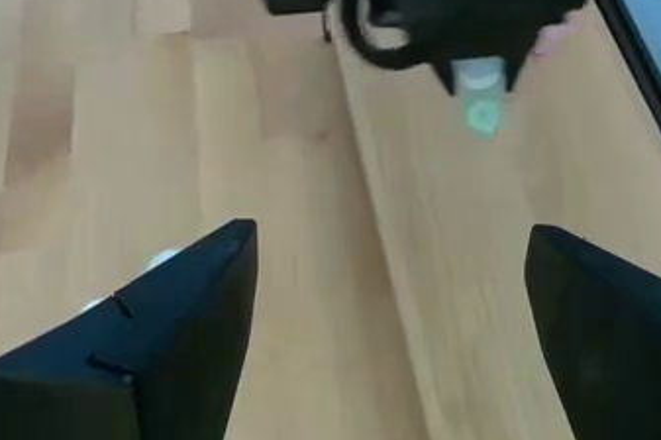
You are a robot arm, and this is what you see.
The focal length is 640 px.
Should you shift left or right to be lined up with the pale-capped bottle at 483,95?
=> right
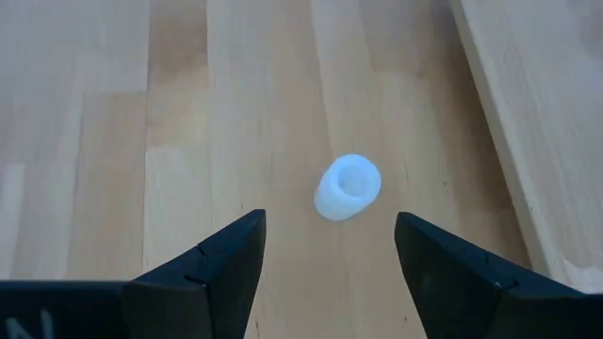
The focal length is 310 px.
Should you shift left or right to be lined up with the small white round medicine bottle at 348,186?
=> right
